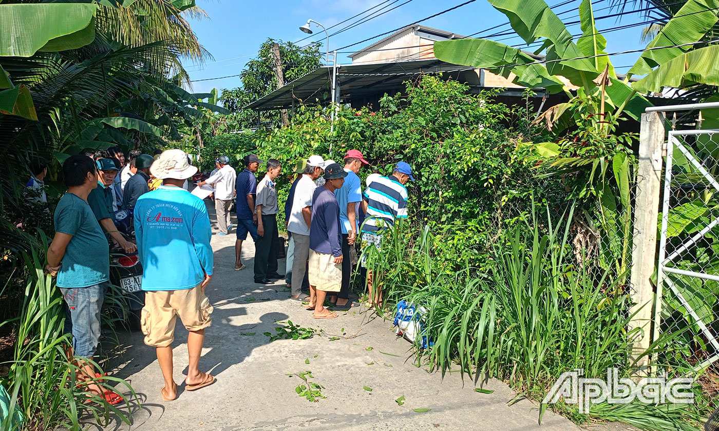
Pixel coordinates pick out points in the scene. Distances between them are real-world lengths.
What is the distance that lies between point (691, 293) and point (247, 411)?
3684 mm

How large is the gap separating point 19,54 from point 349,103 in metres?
13.7

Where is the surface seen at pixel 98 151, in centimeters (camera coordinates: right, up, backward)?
(-357, 88, -680)

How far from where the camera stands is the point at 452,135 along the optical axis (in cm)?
627

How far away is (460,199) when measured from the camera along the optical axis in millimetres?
5691

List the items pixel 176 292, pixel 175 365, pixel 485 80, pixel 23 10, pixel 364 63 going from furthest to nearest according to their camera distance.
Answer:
pixel 485 80 → pixel 364 63 → pixel 175 365 → pixel 176 292 → pixel 23 10

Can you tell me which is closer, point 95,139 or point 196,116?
point 95,139

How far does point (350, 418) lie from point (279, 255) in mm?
5042

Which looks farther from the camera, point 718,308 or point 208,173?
point 208,173

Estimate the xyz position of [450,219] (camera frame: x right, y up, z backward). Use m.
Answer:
(1.08, -0.05, -5.91)

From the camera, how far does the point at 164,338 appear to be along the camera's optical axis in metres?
4.02

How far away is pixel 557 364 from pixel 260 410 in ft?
8.05

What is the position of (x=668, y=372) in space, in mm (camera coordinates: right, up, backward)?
(2518, -1281, -4051)

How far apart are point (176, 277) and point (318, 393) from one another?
152cm

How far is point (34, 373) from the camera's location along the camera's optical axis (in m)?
3.68

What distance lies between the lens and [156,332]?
4008 millimetres

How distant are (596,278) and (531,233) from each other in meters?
0.69

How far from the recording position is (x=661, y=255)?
13.2ft

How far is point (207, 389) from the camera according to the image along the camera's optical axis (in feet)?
14.1

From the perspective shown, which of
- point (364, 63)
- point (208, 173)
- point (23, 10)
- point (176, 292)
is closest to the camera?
point (23, 10)

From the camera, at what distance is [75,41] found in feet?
11.6

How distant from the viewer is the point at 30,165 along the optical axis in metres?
5.24
